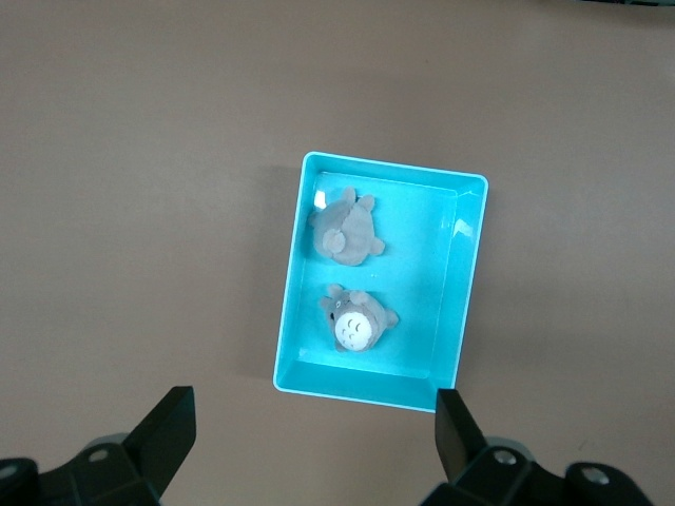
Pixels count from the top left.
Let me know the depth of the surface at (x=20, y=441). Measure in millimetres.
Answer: about 662 millimetres
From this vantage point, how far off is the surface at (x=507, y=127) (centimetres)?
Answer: about 62.2 centimetres
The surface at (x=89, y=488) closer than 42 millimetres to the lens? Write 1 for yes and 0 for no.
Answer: 0
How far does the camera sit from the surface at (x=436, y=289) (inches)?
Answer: about 25.2 inches
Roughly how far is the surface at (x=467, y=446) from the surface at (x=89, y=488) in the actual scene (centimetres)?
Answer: about 9.6 centimetres
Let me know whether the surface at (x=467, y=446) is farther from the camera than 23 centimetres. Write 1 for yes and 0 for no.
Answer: 0
